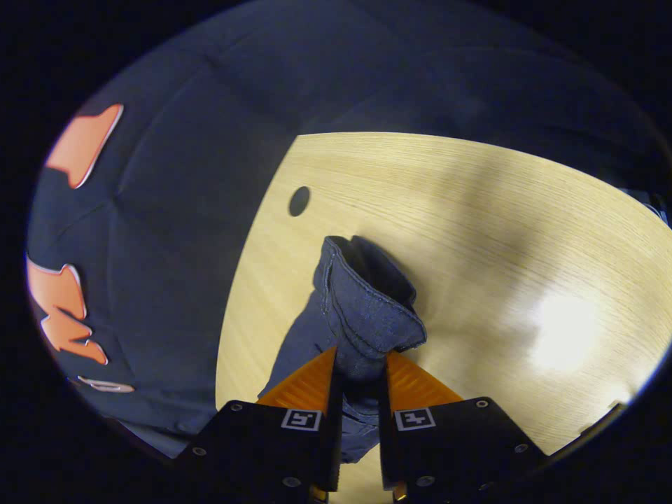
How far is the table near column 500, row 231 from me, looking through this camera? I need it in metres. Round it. 0.15 m.
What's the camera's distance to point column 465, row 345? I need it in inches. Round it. 6 in.
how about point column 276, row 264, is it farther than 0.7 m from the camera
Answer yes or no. No.
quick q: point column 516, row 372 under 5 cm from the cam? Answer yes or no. No.
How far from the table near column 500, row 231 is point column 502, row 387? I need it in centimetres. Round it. 15 cm.
